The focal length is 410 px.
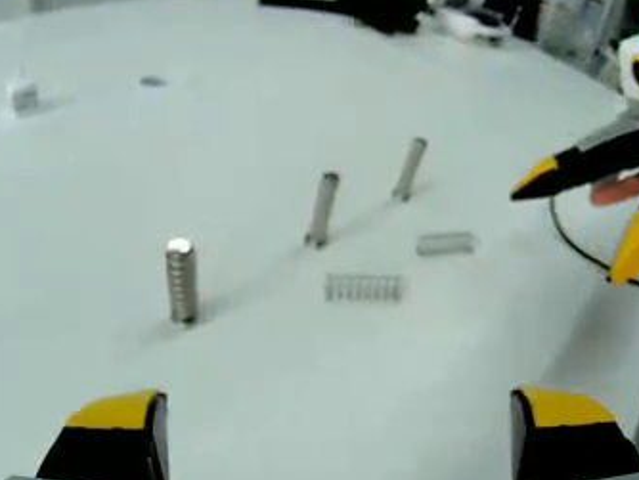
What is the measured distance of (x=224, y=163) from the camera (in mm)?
346

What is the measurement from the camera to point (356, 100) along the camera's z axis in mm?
504

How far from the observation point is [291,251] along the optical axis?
0.926ft

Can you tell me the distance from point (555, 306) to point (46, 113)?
1.735ft

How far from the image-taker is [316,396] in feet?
0.671

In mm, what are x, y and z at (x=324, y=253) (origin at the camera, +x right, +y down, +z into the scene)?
(3, 9, 287)

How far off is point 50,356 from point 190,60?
469mm

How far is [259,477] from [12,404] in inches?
5.30

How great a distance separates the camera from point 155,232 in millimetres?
269

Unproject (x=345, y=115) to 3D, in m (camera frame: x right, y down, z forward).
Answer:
(0.030, -0.145, 0.460)

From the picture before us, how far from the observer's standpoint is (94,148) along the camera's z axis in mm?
328

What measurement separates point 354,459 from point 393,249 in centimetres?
16.4

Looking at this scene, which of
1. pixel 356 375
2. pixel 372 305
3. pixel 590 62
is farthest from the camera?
pixel 590 62

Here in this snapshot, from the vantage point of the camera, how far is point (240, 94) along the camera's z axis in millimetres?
457

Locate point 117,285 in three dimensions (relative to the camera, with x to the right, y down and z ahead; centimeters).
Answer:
(-12.5, 3.0, 23.0)

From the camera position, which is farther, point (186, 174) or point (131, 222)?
point (186, 174)

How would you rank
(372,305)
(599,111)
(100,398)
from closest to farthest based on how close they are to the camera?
(100,398)
(372,305)
(599,111)

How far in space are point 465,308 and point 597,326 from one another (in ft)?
0.421

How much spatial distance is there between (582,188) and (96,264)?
545 mm

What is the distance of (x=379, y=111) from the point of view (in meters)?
0.490

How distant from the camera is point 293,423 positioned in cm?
19.2

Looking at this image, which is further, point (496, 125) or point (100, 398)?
point (496, 125)

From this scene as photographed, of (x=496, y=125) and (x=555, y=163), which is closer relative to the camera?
(x=555, y=163)
